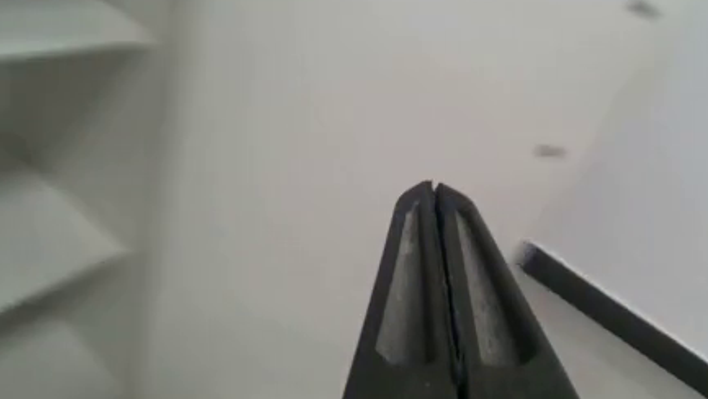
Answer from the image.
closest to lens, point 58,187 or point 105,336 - Point 58,187
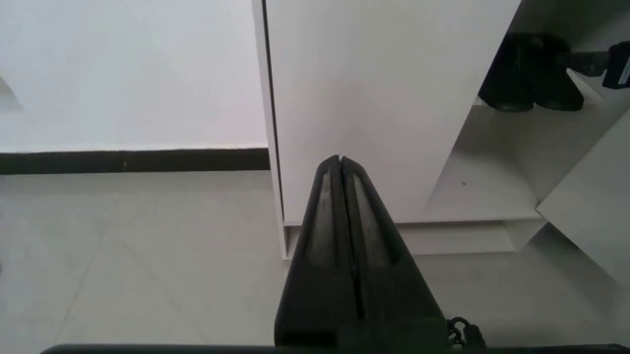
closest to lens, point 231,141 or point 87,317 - Point 87,317
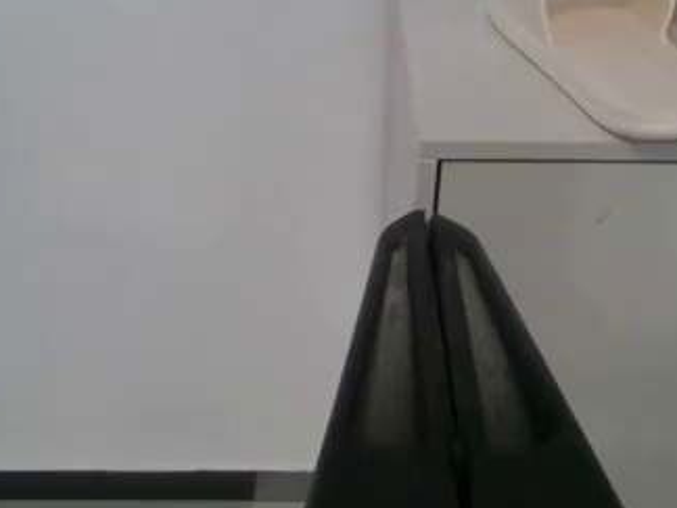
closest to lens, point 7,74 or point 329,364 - Point 7,74
